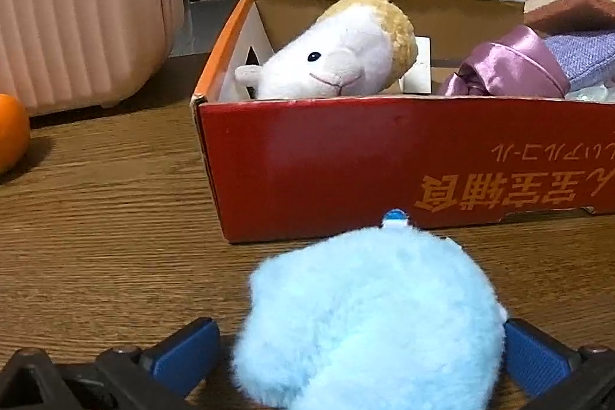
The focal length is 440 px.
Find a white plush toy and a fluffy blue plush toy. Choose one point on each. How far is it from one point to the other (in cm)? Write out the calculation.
White plush toy: at (358, 47), depth ≈ 20.0 cm
Fluffy blue plush toy: at (374, 331), depth ≈ 12.0 cm
Difference across the image ≈ 11.2 cm
Depth difference = 20.0 - 12.0 = 8.0 cm
Total distance = sqrt(difference across the image^2 + depth difference^2) = sqrt(11.2^2 + 8.0^2) = 13.8 cm
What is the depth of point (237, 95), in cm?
19.2
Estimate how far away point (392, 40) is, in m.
0.22
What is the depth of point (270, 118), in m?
0.15
